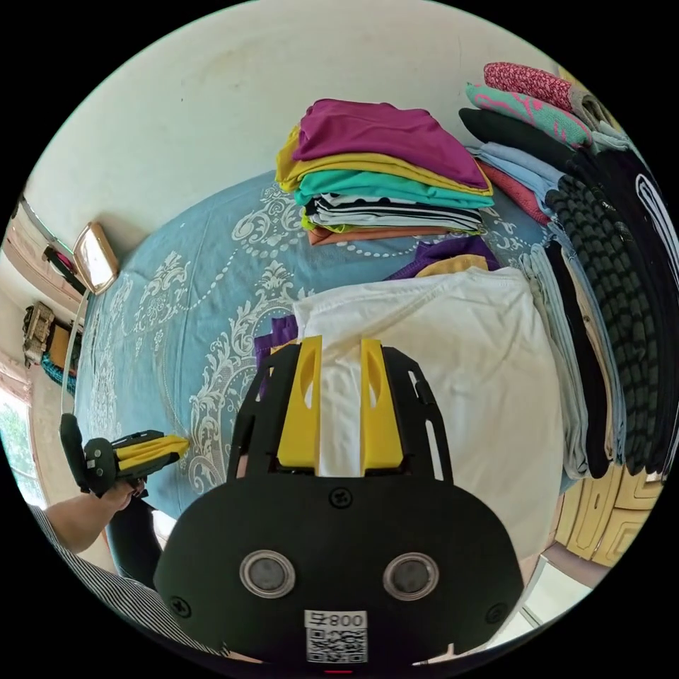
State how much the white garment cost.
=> Can't tell from the photo.
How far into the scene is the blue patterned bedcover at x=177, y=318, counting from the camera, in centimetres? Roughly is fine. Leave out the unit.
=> 48
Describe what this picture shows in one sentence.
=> A wide-angle view from a black and yellow gripper over a bed with a blue patterned cover, where a white garment is laid out near stacks of folded clothes, and a person's hand holds a second gripper on the left.
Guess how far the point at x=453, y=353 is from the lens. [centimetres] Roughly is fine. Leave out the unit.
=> 25
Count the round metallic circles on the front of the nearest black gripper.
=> Two.
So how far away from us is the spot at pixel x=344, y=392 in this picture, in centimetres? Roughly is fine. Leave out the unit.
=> 26
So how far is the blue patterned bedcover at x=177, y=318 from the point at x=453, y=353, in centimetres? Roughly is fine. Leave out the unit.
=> 70
